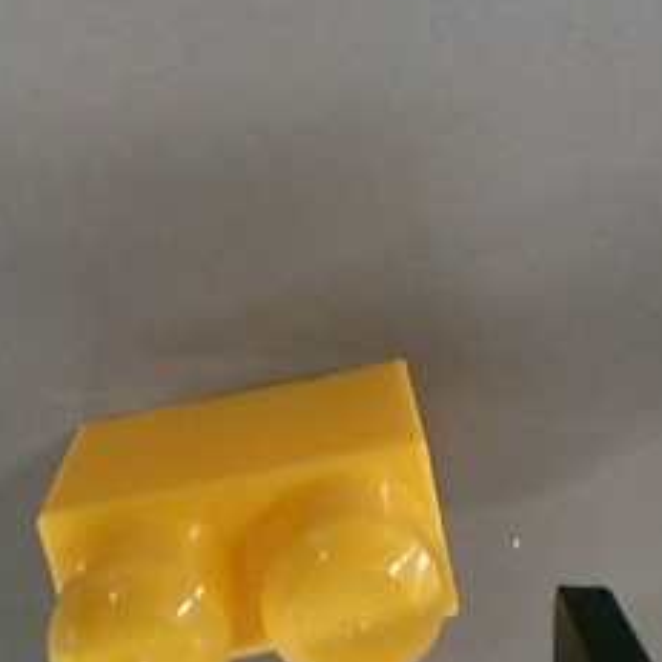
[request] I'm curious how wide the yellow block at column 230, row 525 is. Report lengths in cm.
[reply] 5.8
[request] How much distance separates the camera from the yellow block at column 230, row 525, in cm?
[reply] 17.5
